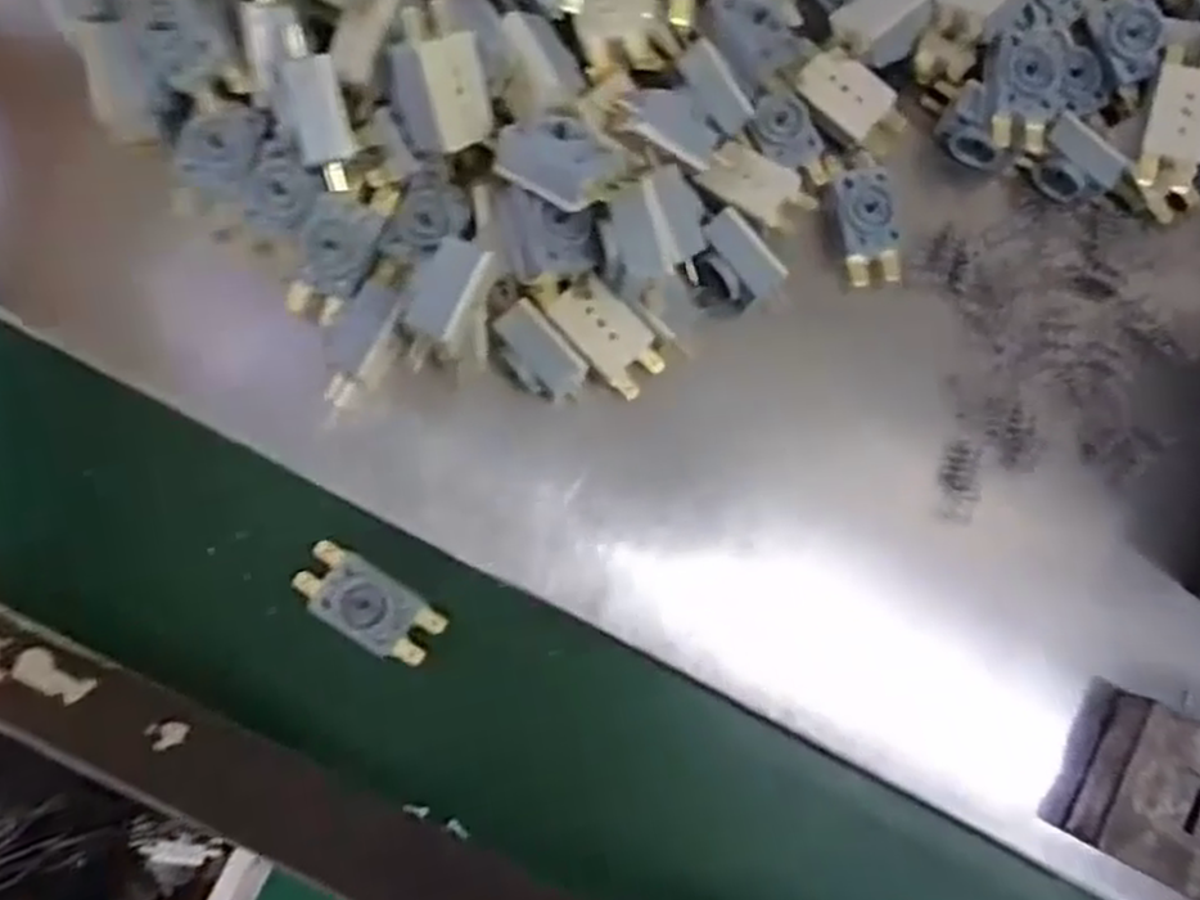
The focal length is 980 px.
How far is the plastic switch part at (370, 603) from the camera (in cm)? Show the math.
Edges: (296, 572), (426, 659)
Real size ≈ 6.2 cm
Size in pixels = √((426 - 296)² + (659 - 572)²) = 156 px
Distance from the camera = focal length · real size / size in pixels = 980 · 6.2 / 156 = 38.9 cm
